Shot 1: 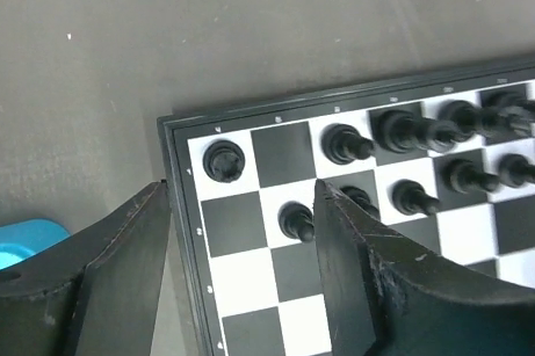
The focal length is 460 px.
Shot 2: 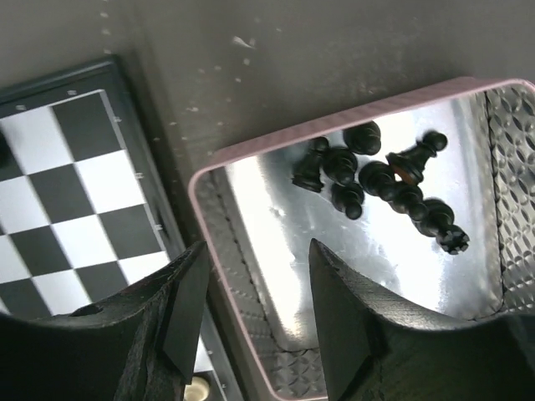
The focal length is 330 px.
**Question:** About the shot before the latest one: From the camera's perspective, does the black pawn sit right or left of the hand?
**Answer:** Right.

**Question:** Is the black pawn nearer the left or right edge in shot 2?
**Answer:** Right.

